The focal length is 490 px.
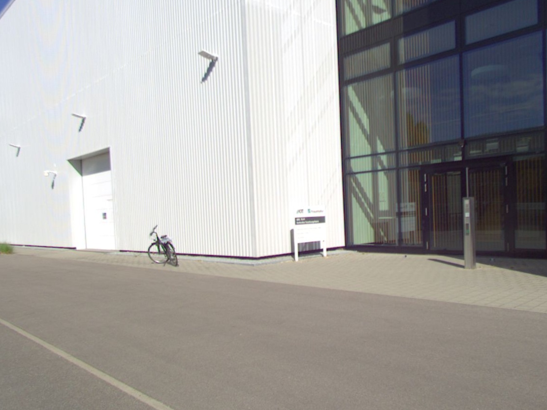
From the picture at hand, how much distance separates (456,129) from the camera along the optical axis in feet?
44.0

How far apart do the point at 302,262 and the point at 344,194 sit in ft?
12.5

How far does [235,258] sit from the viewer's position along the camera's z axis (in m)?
14.8

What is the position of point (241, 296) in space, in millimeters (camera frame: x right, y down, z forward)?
(-555, 1568, 8604)

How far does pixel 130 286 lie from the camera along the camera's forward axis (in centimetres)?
1068

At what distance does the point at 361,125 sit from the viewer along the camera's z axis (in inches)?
621

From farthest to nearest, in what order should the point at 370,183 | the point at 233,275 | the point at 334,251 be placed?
1. the point at 370,183
2. the point at 334,251
3. the point at 233,275

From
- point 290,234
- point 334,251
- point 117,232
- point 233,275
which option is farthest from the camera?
point 117,232

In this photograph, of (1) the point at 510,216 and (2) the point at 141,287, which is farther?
(1) the point at 510,216

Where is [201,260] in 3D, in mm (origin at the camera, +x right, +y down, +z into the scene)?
(-2206, 1640, 15007)

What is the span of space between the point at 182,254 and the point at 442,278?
32.9 ft

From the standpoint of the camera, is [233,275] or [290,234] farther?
[290,234]

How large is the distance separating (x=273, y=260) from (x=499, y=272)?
6165 mm

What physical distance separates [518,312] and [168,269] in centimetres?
951

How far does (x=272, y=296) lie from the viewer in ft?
27.9

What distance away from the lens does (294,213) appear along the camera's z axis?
45.0 ft

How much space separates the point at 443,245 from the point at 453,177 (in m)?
4.04

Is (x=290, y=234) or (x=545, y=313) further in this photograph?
(x=290, y=234)

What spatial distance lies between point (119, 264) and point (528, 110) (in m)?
12.6

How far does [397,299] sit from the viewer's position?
738 cm

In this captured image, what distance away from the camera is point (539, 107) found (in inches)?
461

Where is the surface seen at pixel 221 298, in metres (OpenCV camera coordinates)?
(-0.90, 1.60, 8.63)

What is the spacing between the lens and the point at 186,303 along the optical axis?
840 centimetres
